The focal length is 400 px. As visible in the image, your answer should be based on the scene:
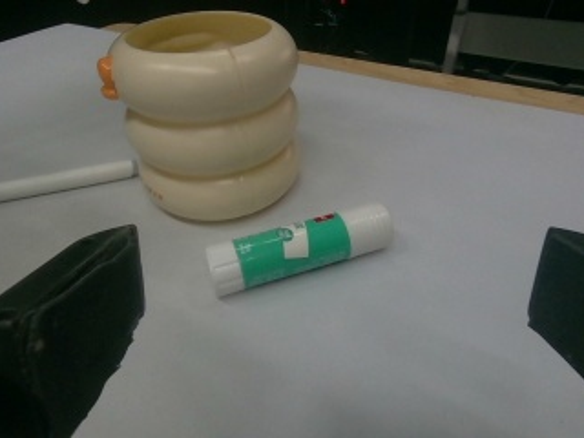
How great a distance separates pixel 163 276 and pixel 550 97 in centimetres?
41.9

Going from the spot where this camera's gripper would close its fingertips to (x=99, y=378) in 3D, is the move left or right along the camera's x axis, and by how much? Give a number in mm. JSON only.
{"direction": "left", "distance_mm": 44}

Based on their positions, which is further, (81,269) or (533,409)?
(533,409)

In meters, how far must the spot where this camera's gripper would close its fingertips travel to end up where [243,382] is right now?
0.085

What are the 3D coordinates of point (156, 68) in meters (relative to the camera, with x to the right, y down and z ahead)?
(-0.062, -0.069, 0.180)

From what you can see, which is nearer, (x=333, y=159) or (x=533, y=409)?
(x=533, y=409)

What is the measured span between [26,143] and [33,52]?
9.78 inches

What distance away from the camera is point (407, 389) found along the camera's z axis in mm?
160

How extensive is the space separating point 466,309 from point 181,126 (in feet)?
0.542

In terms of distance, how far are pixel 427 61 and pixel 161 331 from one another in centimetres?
178.8

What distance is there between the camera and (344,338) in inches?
7.02

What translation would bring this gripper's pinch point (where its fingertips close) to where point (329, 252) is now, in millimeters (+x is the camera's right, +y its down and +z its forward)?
(9, 8, 86)

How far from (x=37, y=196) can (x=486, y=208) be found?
29.4 centimetres

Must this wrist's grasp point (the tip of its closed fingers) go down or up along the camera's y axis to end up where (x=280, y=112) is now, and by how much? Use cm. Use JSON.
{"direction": "up", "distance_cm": 6.6}

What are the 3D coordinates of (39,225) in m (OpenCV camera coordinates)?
(-0.156, 0.004, 0.245)

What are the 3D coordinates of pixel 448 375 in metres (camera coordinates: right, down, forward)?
(0.065, 0.065, 0.164)

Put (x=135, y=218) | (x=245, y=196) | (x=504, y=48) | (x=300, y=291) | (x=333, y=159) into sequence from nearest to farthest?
1. (x=300, y=291)
2. (x=245, y=196)
3. (x=135, y=218)
4. (x=333, y=159)
5. (x=504, y=48)

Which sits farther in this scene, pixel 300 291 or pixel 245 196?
pixel 245 196

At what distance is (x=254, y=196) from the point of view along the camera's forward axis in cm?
22.8

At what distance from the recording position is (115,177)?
27.4 centimetres

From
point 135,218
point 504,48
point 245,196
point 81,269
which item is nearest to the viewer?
point 81,269

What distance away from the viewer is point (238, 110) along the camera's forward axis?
194 millimetres

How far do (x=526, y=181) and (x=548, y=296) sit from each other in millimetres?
218

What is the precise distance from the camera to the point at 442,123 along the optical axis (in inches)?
12.95

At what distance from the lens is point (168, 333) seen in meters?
0.183

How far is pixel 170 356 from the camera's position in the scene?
0.571 feet

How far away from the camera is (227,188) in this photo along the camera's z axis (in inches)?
8.69
